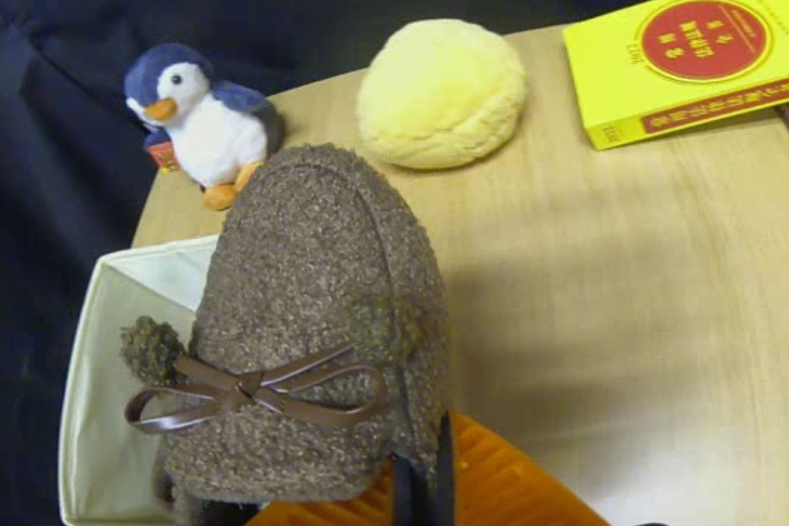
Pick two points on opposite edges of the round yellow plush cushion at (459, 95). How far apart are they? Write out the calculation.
Actual span ≈ 16.3 cm
Edges: (356, 95), (529, 95)
Apparent span = 529 − 356 = 173 px
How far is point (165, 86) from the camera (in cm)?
44.0
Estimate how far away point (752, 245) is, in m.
0.348
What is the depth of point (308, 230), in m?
0.148
